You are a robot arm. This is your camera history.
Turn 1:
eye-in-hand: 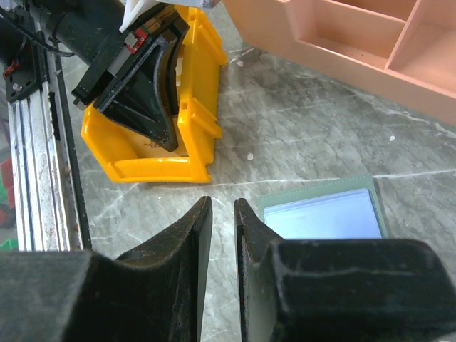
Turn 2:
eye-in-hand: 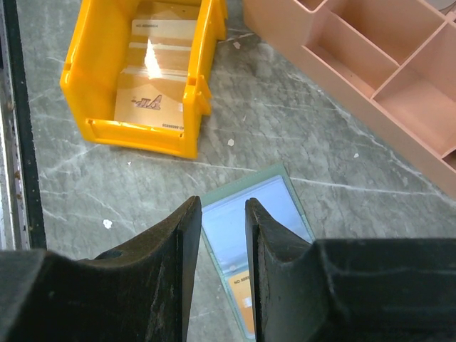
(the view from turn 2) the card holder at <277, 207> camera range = 0.284 meters
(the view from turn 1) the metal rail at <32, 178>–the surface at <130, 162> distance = 0.224 meters
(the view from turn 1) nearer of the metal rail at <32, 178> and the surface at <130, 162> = the surface at <130, 162>
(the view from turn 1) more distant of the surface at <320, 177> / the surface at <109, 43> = the surface at <320, 177>
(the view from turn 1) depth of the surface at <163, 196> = 0.317 meters
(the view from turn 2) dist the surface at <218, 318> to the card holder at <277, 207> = 0.127 meters
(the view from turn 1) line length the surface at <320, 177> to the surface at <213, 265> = 0.136 meters
